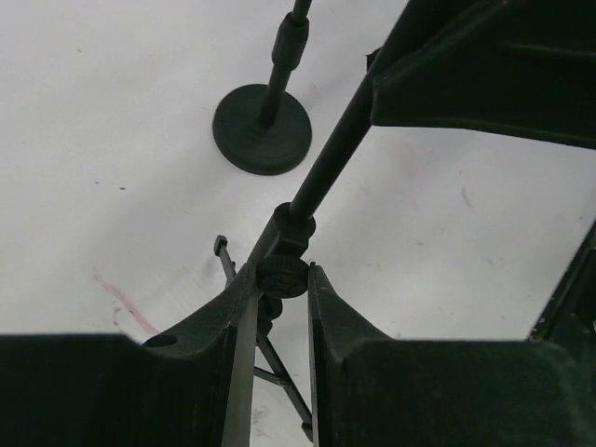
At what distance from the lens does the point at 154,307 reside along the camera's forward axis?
12.59 inches

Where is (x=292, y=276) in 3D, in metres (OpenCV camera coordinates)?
(-0.003, 0.018, 0.138)

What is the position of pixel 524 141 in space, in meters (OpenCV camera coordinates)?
(0.325, -0.126, 0.523)

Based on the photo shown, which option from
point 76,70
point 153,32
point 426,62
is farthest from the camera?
point 153,32

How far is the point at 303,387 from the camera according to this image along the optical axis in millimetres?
332

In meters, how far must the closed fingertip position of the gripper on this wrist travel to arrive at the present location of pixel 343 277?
0.236

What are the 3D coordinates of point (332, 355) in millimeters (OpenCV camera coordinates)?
(5, 21, 59)

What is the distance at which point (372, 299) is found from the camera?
378 millimetres

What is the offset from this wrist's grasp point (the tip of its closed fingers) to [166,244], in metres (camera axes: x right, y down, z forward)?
(-0.119, -0.003, 0.191)

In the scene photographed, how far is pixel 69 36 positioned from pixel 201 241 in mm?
264

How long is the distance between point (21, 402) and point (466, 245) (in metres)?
0.460

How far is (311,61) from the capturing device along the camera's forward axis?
0.461 meters

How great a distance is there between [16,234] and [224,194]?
182mm

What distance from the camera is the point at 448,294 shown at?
405 millimetres

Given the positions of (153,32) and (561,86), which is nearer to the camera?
(561,86)

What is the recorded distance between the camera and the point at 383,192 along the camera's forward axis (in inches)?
16.76

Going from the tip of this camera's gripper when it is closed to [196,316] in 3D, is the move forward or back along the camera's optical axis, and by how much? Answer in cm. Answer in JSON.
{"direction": "back", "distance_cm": 5.7}

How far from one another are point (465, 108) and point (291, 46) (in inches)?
8.49

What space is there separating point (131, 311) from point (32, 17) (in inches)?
12.88

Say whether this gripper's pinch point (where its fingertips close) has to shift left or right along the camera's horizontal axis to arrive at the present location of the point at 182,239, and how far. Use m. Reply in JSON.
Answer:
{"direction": "left", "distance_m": 0.105}

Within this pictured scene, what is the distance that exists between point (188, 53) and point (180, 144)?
12.1 centimetres

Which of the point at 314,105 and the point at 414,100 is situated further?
the point at 314,105

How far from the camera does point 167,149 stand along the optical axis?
0.370 metres

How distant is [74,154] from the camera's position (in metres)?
0.343

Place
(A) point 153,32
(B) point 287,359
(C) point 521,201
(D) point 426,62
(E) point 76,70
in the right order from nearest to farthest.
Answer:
(D) point 426,62
(B) point 287,359
(E) point 76,70
(A) point 153,32
(C) point 521,201

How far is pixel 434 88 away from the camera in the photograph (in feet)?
0.330

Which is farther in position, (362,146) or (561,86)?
(362,146)
